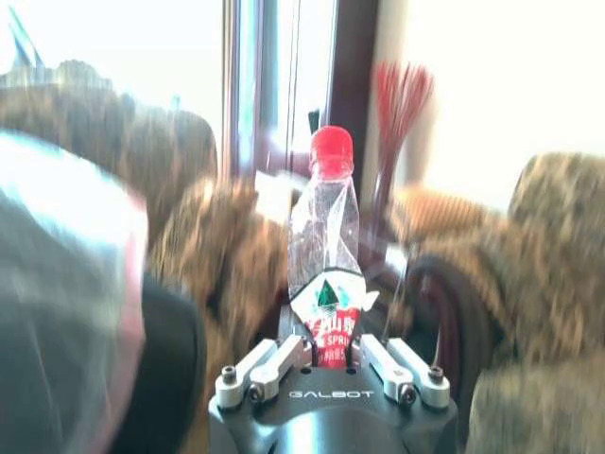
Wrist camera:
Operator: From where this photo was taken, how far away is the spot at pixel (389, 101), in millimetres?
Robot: 1511 millimetres
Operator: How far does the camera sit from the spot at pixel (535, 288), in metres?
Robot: 0.811 metres
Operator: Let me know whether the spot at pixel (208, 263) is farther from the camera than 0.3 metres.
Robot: Yep
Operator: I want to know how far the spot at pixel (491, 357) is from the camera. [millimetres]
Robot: 796 millimetres
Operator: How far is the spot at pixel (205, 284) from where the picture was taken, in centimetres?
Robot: 82.4 centimetres
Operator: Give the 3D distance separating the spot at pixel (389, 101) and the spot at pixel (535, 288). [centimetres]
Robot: 93.7 centimetres
